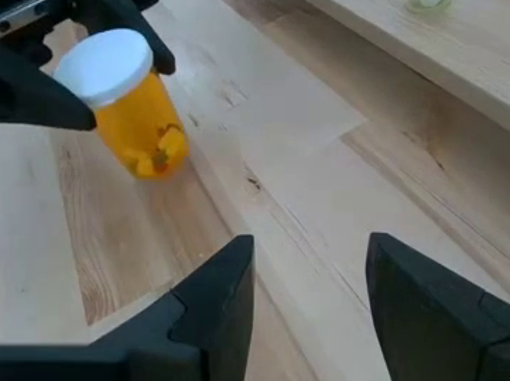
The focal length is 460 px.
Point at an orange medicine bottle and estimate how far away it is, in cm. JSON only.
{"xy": [103, 69], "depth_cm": 19.8}
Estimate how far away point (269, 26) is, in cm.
35.9
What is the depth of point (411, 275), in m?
0.080
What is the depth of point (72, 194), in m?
0.281
